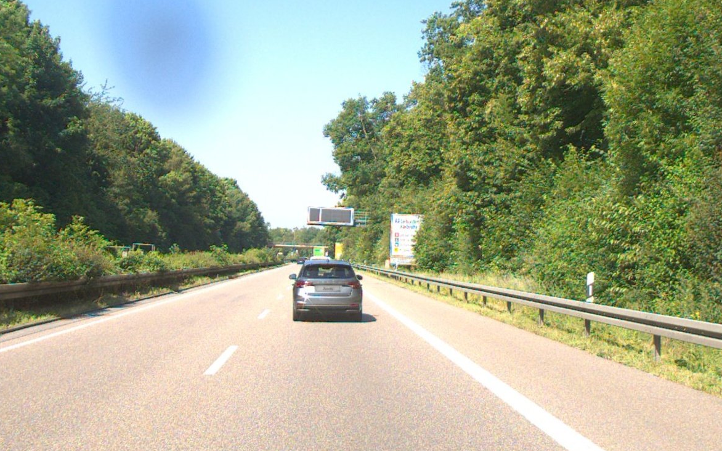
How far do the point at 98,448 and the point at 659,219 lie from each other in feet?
55.1

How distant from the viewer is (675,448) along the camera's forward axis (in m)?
8.27

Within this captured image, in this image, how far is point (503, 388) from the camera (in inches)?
478

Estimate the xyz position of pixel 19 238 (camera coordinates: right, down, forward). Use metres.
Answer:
(-8.13, 0.31, 23.58)

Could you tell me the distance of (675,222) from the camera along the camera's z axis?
835 inches

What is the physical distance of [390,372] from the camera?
13731mm

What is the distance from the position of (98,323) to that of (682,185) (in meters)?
13.2

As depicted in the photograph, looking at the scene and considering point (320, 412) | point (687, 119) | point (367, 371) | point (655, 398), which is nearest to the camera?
point (320, 412)

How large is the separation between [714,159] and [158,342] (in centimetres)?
1175

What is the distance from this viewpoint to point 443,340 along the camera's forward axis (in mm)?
19317

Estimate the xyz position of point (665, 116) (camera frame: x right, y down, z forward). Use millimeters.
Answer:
(7310, -2497, 24120)

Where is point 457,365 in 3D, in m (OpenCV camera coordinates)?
(1.43, 1.98, 14.72)

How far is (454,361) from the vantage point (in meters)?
15.2

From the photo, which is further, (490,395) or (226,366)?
(226,366)

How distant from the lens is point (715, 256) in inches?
706

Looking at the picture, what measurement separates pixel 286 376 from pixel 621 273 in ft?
45.1

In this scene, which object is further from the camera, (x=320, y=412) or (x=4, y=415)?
(x=320, y=412)

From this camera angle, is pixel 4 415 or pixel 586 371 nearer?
pixel 4 415

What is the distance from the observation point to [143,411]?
9865mm

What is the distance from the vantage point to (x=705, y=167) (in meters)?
21.1

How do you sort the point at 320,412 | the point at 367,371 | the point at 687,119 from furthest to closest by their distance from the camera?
the point at 687,119
the point at 367,371
the point at 320,412

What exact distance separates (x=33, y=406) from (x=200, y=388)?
7.13 feet

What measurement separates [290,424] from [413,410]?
156 cm
